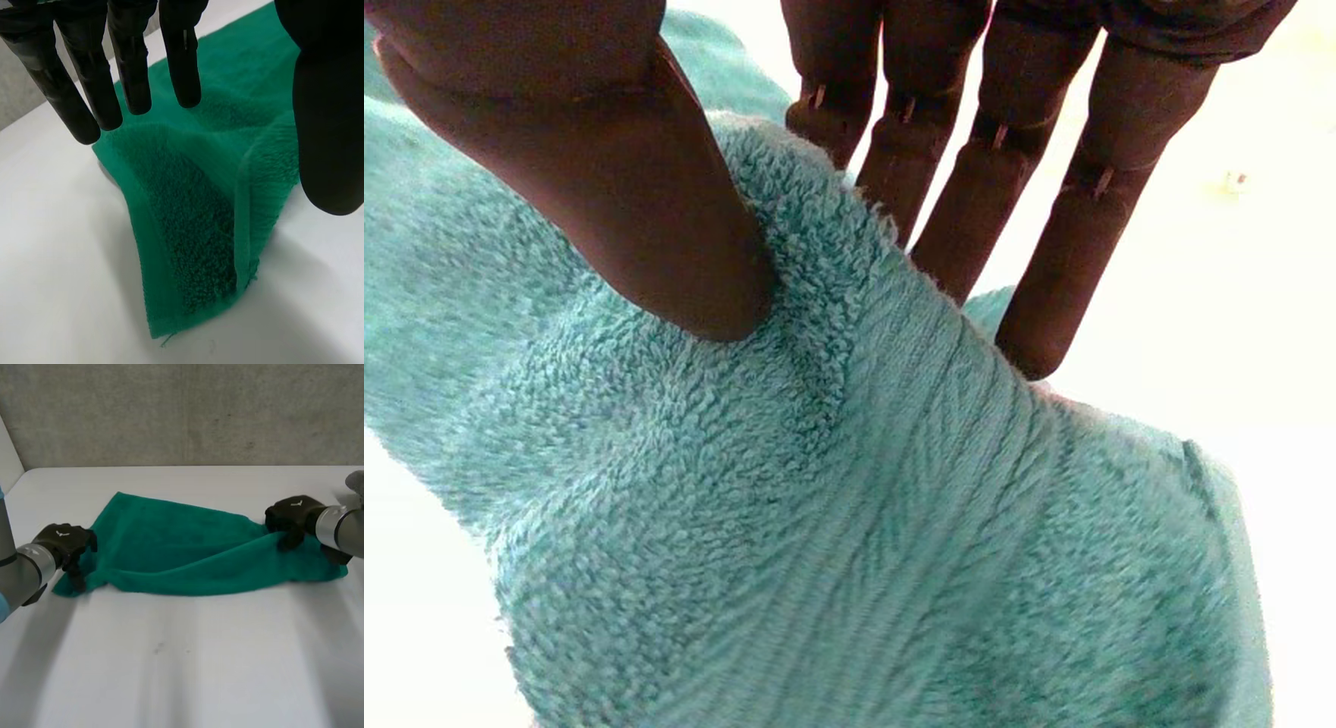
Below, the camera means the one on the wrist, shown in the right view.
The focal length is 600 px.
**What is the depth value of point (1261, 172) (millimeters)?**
456 millimeters

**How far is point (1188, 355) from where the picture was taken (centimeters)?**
41.0 centimeters

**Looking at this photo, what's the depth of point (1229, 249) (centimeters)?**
48.6 centimeters

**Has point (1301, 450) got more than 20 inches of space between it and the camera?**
no

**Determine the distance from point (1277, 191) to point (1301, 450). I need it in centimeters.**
20.5 centimeters

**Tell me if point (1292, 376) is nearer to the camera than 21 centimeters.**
no

